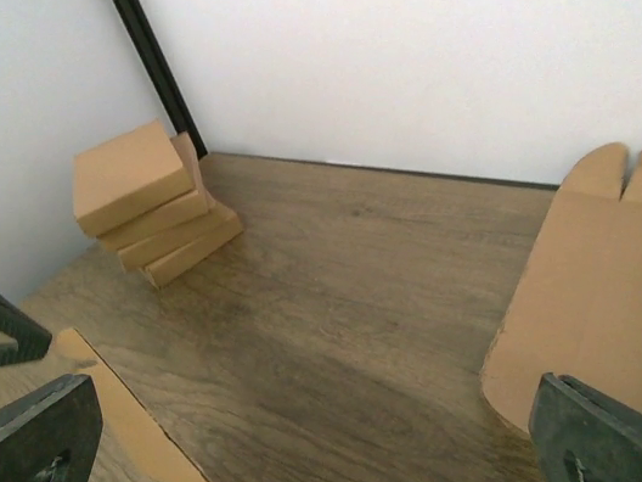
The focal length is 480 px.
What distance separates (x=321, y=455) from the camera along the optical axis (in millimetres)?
370

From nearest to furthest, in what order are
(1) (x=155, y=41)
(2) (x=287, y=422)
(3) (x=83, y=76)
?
(2) (x=287, y=422) → (3) (x=83, y=76) → (1) (x=155, y=41)

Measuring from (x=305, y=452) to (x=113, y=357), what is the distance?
0.262 meters

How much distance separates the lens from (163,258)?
1.904 feet

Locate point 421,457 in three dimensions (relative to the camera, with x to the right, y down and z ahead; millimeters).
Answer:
(73, 158, 350)

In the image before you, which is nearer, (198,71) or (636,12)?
(636,12)

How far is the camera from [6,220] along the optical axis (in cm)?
68.1

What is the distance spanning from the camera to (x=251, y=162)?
798mm

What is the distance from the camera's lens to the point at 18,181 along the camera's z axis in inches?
26.98

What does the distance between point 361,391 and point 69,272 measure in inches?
19.33

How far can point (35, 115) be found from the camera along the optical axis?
0.687m

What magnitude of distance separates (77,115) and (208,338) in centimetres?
47.0

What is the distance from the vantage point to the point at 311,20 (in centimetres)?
59.6

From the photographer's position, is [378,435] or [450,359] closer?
[378,435]

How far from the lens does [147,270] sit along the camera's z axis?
576 mm

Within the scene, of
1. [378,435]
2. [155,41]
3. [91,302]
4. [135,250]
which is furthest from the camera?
[155,41]

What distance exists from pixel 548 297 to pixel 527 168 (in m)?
0.214

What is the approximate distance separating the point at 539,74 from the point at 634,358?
0.296 metres

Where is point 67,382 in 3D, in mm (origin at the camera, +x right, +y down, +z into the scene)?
(-49, 27, 90)

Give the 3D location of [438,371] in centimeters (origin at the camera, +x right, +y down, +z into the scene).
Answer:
(9.8, 10.9, 40.1)

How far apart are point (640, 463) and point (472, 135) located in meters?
0.555

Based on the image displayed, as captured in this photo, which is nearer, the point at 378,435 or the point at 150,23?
the point at 378,435

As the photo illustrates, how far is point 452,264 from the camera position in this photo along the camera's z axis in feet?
1.615
